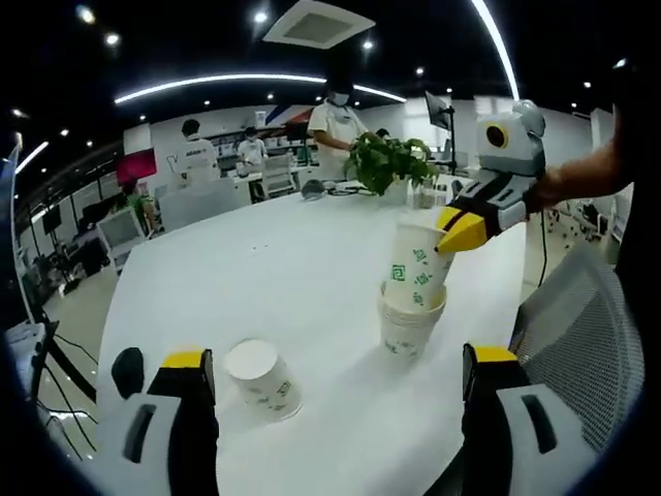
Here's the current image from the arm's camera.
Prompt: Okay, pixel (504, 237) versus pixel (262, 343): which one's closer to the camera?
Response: Pixel (262, 343).

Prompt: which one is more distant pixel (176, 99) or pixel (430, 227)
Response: Pixel (176, 99).

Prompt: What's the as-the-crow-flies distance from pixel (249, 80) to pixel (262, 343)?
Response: 524.1 centimetres.

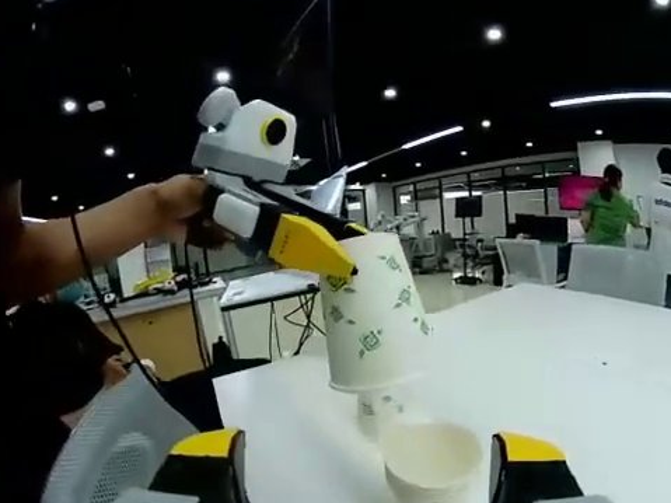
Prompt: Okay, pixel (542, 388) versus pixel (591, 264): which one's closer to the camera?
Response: Pixel (542, 388).

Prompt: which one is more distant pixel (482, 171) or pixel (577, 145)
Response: Pixel (482, 171).

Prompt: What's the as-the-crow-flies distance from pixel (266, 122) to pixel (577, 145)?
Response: 571.8 centimetres.

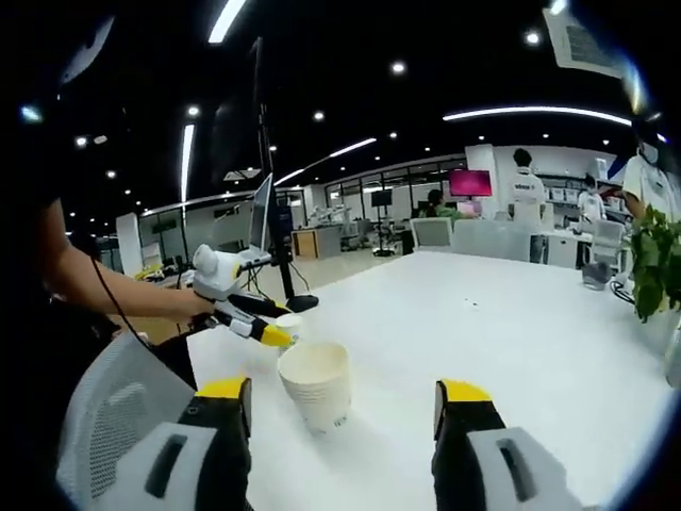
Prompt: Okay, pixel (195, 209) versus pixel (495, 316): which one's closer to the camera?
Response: Pixel (495, 316).

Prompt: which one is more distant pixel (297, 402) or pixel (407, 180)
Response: Pixel (407, 180).

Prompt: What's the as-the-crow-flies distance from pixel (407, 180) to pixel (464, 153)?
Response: 169.2 centimetres.

